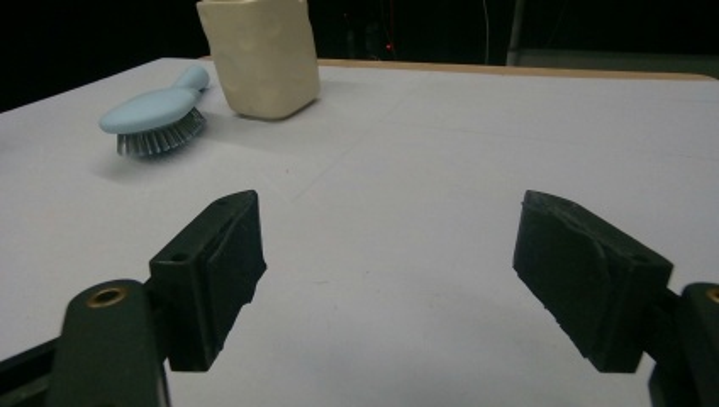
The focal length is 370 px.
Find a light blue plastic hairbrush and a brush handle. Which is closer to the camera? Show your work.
Light blue plastic hairbrush: pixel (156, 122), depth ≈ 29.6 cm
Brush handle: pixel (195, 75), depth ≈ 45.9 cm
Comparison: 29.6 < 45.9
Closer to the camera: light blue plastic hairbrush
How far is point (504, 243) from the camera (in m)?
0.195
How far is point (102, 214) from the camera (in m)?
0.260
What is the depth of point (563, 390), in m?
0.133
